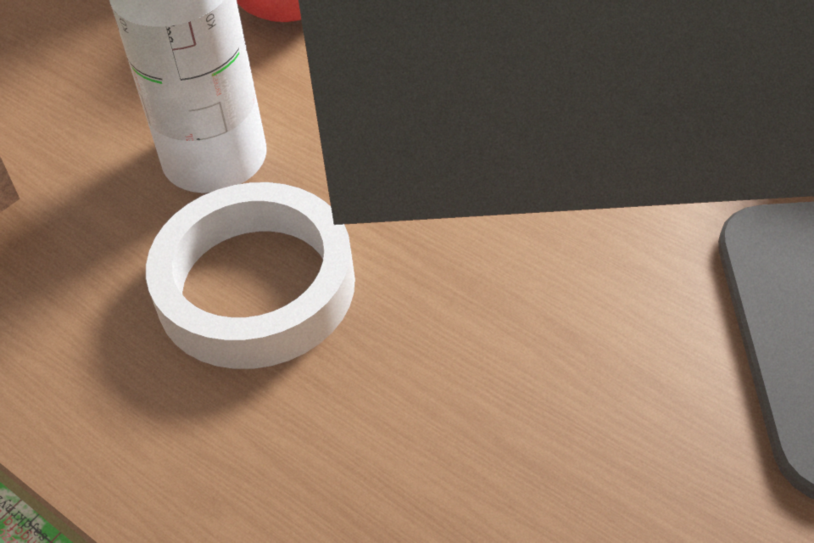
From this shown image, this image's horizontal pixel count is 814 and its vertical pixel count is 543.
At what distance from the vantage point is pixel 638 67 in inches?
15.87

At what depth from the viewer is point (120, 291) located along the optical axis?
1.939ft

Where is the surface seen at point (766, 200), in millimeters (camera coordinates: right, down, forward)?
(190, -38, 606)

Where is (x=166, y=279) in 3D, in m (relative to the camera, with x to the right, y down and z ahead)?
(-0.118, 0.004, 0.563)

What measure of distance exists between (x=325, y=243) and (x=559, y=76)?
0.655 ft

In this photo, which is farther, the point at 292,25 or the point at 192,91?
the point at 292,25

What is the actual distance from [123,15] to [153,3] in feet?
0.075

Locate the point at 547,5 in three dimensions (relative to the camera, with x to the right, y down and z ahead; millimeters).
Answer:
(47, -89, 381)

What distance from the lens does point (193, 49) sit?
557 millimetres

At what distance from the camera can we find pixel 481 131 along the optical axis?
0.425m

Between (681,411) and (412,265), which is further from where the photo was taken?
(412,265)

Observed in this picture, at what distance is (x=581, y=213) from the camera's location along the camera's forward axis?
608 mm

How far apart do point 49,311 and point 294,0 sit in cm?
23.7

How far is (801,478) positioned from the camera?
0.492 m

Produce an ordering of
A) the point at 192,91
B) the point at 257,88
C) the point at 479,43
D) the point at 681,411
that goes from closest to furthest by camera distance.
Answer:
the point at 479,43 < the point at 681,411 < the point at 192,91 < the point at 257,88

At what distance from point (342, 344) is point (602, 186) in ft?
0.560

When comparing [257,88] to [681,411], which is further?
[257,88]

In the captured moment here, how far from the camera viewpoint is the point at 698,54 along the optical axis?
400 millimetres

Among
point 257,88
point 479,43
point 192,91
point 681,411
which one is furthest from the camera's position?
point 257,88

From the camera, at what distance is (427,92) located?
0.409 m

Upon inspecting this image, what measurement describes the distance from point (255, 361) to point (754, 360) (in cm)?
23.5

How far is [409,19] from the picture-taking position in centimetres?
38.4

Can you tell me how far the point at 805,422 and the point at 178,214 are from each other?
1.052 ft
